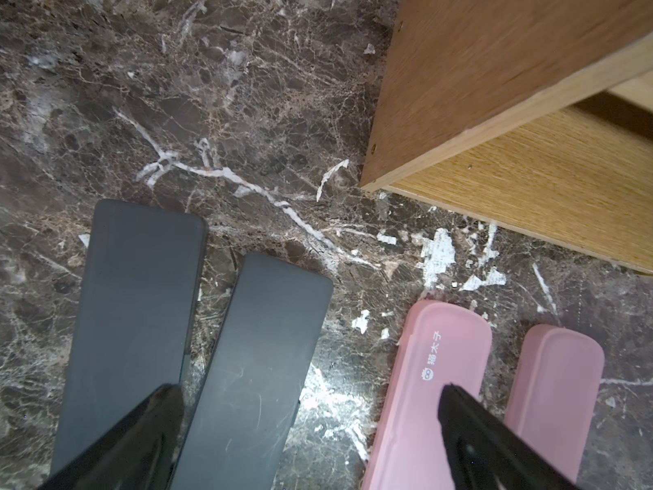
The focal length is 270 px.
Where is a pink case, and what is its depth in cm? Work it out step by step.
Position in the image: (561, 358)
Opposite edges: (512, 390), (592, 411)
Size in the image = sqrt((592 - 512)^2 + (411 - 390)^2) = 83 px
True size ≈ 7.4 cm
Distance = focal length * true size / size in the image = 270 * 7.4 / 83 = 24.1 cm
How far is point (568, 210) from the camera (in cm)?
24.4
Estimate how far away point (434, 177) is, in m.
0.22
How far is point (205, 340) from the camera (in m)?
0.21
